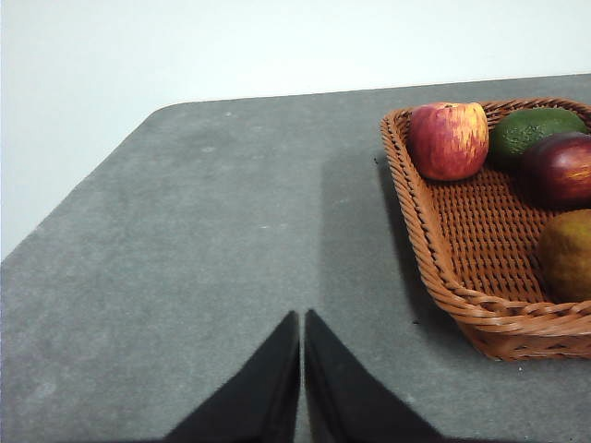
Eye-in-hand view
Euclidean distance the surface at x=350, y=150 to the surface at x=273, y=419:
0.442 m
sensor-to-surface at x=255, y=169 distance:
0.478 m
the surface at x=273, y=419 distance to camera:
0.079 m
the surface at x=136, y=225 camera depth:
0.395 m
